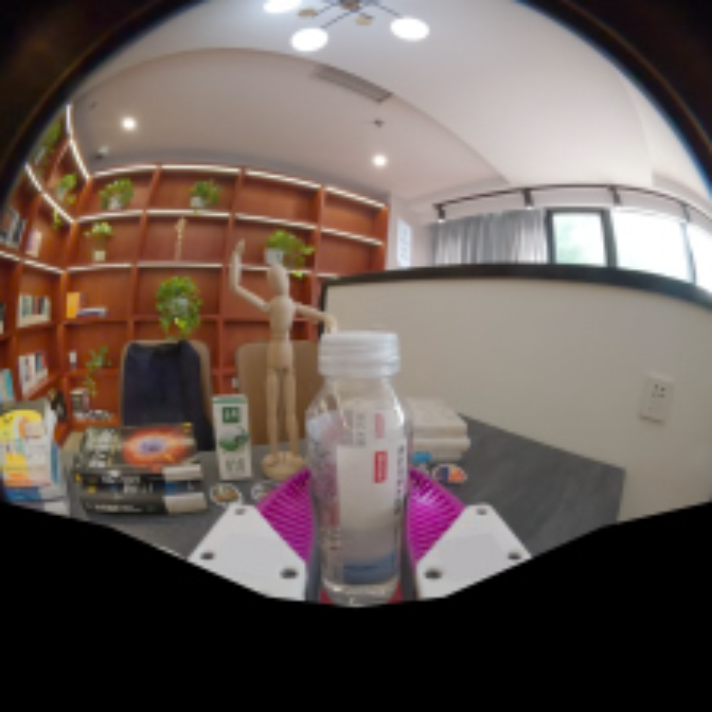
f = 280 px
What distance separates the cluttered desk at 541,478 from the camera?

15.5 inches.

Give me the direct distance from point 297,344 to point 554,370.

35.0 inches.

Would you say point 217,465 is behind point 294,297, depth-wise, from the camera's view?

No.

